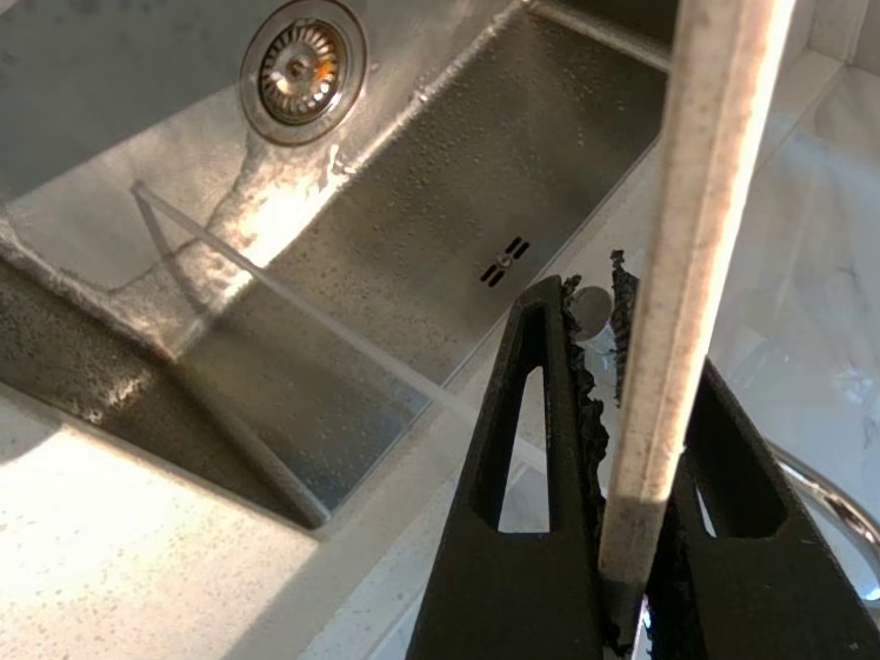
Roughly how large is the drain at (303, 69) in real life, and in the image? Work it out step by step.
Physical span ≈ 11.3 cm
Edges: (269, 139), (337, 3)
Apparent span = √((337 - 269)² + (139 - 3)²) = 152 px
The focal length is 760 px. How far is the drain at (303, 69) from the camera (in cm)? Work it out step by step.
Distance = focal length · physical span / apparent span = 760 · 11.3 / 152 = 56.5 cm
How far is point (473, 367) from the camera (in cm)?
58.1
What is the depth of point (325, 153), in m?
0.628
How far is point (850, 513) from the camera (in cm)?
51.4
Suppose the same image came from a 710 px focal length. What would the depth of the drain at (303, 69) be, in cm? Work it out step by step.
Distance = focal length · physical span / apparent span = 710 · 11.3 / 152 = 52.8 cm
